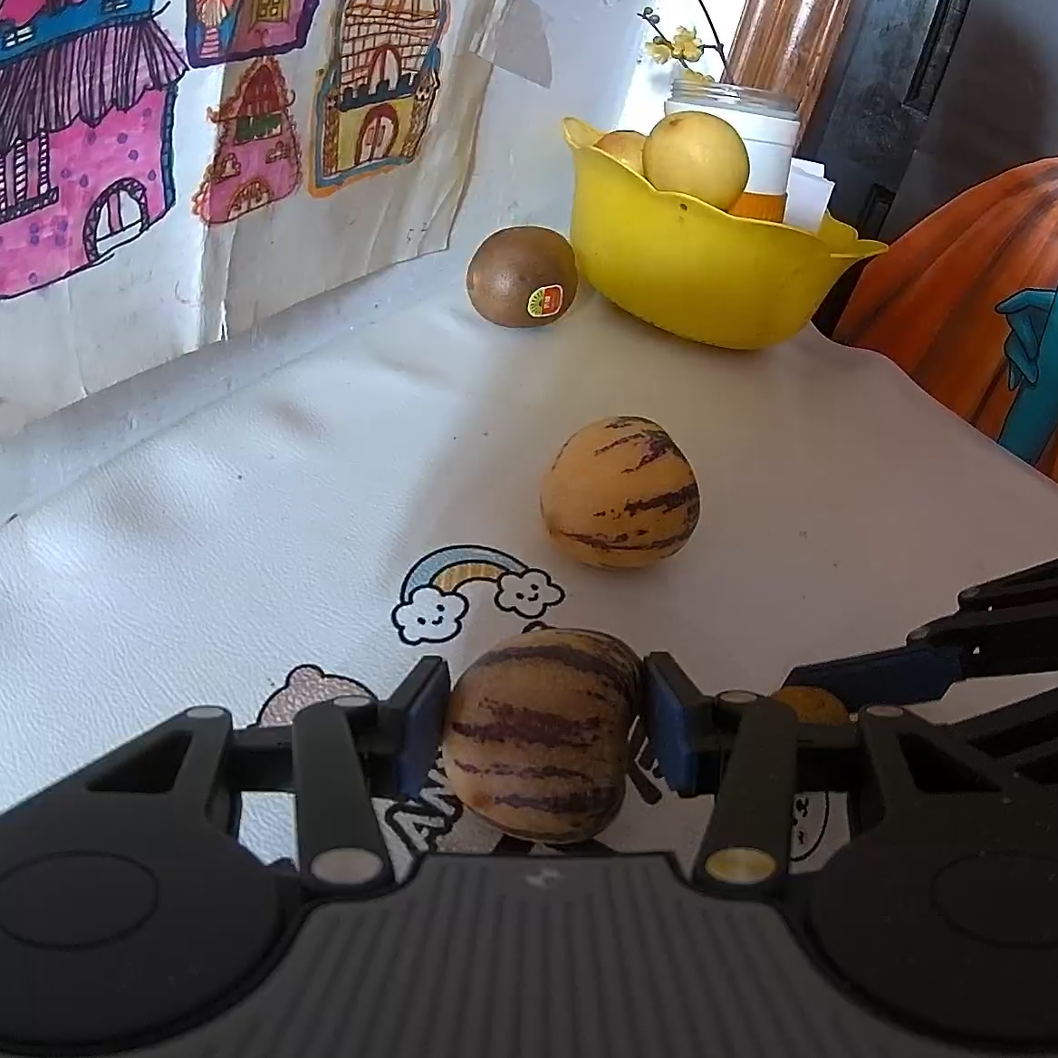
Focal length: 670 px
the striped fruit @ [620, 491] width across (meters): 0.051
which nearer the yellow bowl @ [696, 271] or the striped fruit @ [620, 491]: striped fruit
